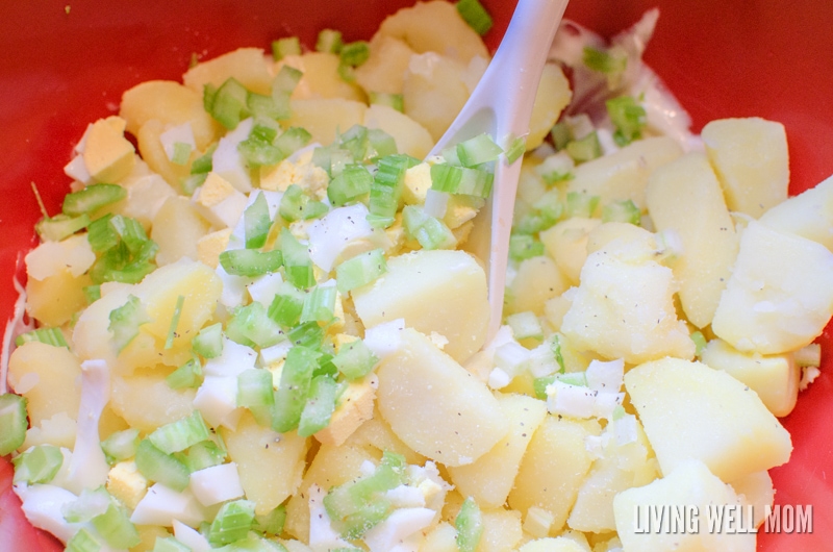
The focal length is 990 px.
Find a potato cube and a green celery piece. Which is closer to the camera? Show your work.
Potato cube: pixel (696, 228), depth ≈ 22.5 cm
Green celery piece: pixel (294, 387), depth ≈ 19.6 cm
Compare the depths: 19.6 < 22.5
Closer to the camera: green celery piece
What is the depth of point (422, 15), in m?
0.254
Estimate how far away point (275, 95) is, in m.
0.247
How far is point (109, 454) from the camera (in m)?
0.204
